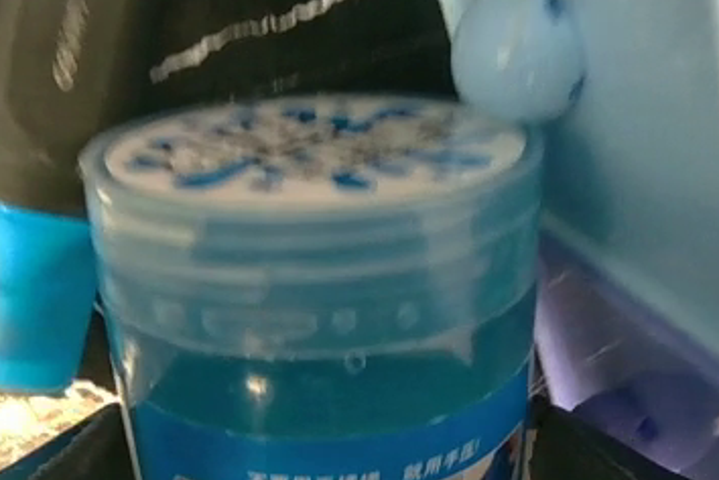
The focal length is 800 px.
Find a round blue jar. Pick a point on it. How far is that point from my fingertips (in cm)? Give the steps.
Where the fingertips would meet: at (329, 423), depth ≈ 14.9 cm
Round blue jar: at (311, 413), depth ≈ 10.0 cm
Ahead = object depth - fingertip depth = 10.0 - 14.9 = -4.9 cm
Right of the fingertips ≈ -0.2 cm
Down from the fingertips ≈ -0.8 cm
Total distance = √(ahead² + right² + down²) = √((-4.9)² + (-0.2)² + (-0.8)²) = 5.0 cm
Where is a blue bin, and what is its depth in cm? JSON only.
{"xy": [657, 68], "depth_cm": 8.4}
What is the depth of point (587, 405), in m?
0.142
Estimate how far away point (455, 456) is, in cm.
10.8
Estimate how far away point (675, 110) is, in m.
0.084
